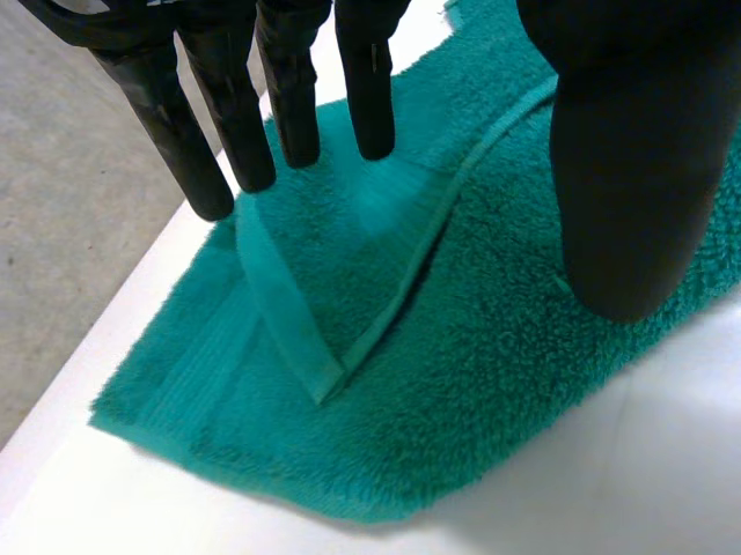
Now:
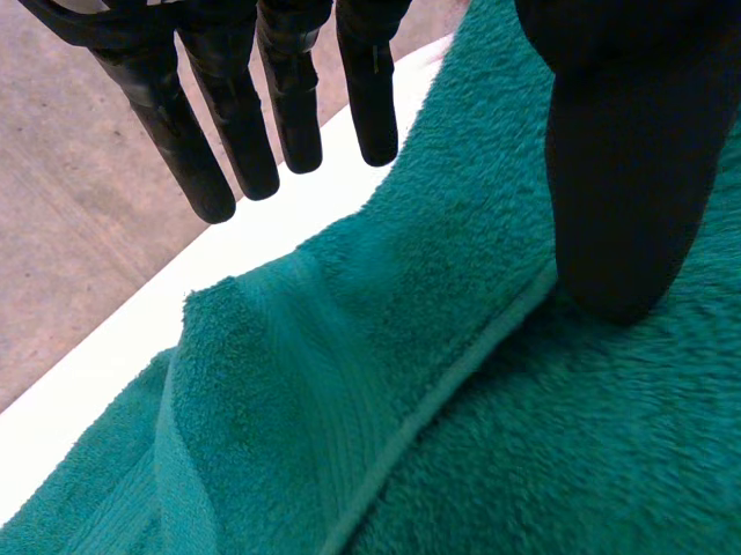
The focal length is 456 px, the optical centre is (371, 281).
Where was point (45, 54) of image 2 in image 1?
out of view
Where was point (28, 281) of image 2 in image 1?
[104, 178]
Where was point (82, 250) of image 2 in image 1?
[143, 144]
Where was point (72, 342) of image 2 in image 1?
[154, 232]
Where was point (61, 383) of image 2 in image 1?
[159, 260]
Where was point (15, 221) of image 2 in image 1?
[79, 121]
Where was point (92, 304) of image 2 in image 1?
[163, 195]
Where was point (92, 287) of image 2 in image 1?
[159, 179]
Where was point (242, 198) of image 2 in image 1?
hidden
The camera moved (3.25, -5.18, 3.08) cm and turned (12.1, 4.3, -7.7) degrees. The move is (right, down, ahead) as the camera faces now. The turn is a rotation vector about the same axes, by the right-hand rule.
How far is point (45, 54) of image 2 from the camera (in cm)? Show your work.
In image 1: out of view, so can't triangulate
Estimated depth ≈ 48.5 cm
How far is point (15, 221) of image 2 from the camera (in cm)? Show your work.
In image 1: (79, 121)
Lens distortion: small
Corrected for the turn = (79, 121) rotated by (-12.1, -4.3, 7.7) degrees = (66, 179)
Parallax in x = 66 − 15 = 51 px
Pixels from centre = 66 − 371 = -305 px
Depth = (focal length × move right − pixels from centre × move ahead) ÷ parallax = (456 × 3.25 − (-305) × 3.08) ÷ 51 = (1482 − (-939.4)) ÷ 51 = 2421.4 ÷ 51 = 47.5 cm
